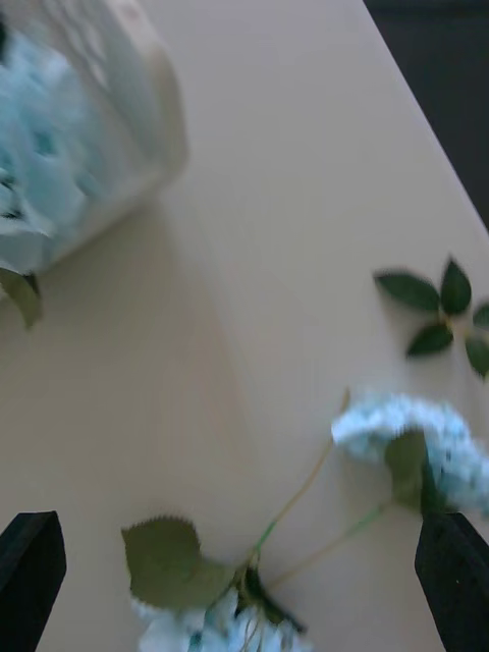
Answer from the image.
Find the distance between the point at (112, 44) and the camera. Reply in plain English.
Maybe 0.25 m.
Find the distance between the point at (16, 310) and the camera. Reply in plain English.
Maybe 0.33 m.
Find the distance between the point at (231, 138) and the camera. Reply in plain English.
Maybe 0.35 m.
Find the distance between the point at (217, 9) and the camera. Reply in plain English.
Maybe 0.33 m.
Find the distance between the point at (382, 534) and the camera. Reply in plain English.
Maybe 0.42 m.
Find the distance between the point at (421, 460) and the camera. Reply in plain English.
Maybe 0.31 m.
